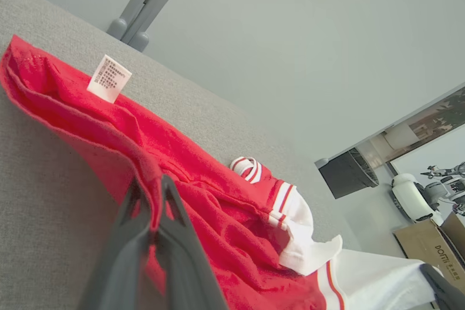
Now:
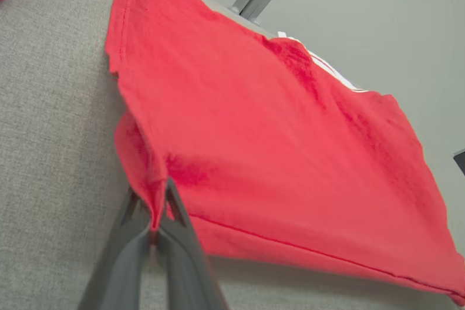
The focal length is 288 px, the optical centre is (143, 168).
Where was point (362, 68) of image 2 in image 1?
[245, 85]
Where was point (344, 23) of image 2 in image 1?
[226, 42]
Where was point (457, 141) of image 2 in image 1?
[329, 148]
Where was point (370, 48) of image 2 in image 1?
[251, 66]
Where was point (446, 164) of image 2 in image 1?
[306, 178]
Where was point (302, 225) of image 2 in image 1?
hidden
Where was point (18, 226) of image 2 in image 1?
out of view
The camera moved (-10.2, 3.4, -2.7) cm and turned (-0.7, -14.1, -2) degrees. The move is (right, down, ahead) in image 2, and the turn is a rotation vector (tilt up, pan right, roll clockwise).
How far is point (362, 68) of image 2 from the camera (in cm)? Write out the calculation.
In image 1: (245, 85)
Lens distortion: too large to triangulate
Estimated depth ≈ 83.8 cm
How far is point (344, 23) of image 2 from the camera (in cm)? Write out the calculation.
In image 1: (226, 42)
Lens distortion: too large to triangulate
Estimated depth ≈ 74.1 cm
